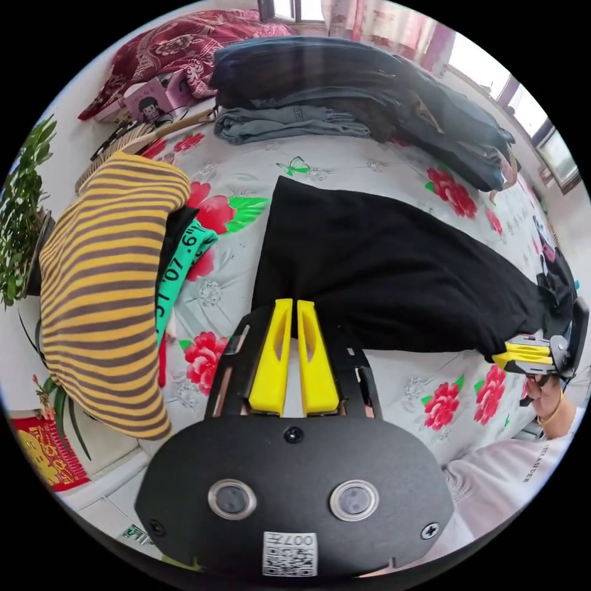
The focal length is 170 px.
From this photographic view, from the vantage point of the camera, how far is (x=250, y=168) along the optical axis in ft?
0.876

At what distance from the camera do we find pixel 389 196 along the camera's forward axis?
0.261 meters

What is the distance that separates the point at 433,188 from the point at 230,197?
1.422 feet

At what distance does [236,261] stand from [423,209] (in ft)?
1.177

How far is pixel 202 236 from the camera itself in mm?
206

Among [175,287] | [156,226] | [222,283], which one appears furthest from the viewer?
[222,283]

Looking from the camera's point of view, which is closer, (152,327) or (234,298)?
(152,327)

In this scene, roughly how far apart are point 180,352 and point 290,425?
25.0cm

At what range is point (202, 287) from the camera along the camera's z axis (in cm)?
23.5

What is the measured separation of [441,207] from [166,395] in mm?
631

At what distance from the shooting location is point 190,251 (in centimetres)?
19.8

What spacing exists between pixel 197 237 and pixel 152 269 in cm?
8.4

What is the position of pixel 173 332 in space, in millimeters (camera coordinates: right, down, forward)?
(-183, 47, 214)

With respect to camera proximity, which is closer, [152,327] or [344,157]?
[152,327]

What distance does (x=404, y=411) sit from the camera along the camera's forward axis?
0.681ft

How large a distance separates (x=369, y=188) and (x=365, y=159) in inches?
3.57

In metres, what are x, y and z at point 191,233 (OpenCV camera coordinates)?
(-0.148, -0.093, 0.203)

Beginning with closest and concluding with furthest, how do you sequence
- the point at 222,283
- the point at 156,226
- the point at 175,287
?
the point at 156,226 < the point at 175,287 < the point at 222,283

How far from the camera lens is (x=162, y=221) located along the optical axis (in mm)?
138

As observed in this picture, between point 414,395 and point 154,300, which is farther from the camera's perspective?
point 414,395

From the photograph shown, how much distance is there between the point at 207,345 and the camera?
224 mm

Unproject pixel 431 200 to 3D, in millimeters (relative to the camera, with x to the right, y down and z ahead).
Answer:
(286, -213, 264)

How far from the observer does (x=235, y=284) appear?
236 mm
